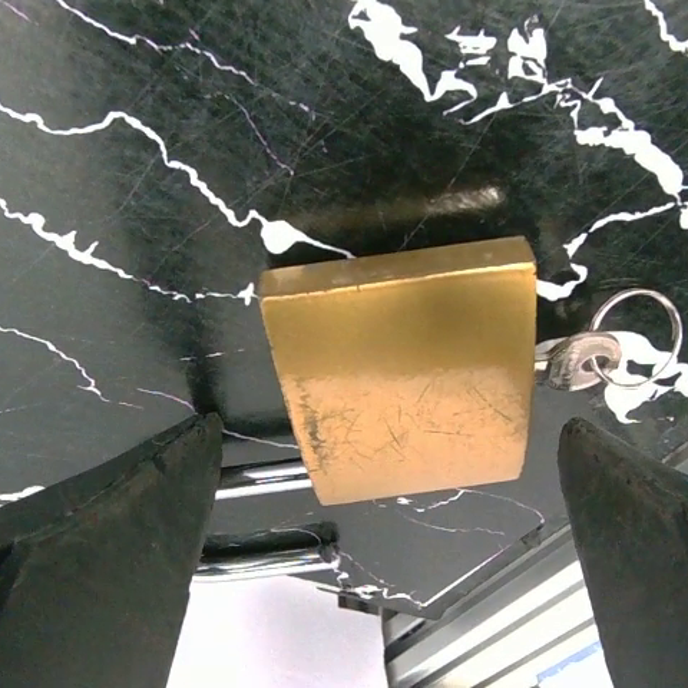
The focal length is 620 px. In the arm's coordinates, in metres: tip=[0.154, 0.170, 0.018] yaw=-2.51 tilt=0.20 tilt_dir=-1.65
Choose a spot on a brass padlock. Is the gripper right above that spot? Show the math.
Brass padlock: at (402, 328)
Going straight down, the gripper lands at: (387, 423)
Offset right in the picture: about 0.002 m
Offset up in the picture: about 0.038 m
Picture right, in the arm's axes = (cos(yaw), sin(yaw)) = (cos(-2.51), sin(-2.51)) = (-0.807, -0.590)
Picture up, in the arm's axes = (-sin(yaw), cos(yaw)) = (0.590, -0.807)
Move = offset right * picture right + offset up * picture up = 0.002 * (-0.807, -0.590) + 0.038 * (0.590, -0.807) = (0.021, -0.032) m
New position = tip + move = (0.154, 0.170) + (0.021, -0.032) = (0.175, 0.138) m
Distance to move = sqrt(0.021^2 + (-0.032)^2) = 0.038 m
Lined up (within 0.02 m)? 0.038 >= 0.02, so no
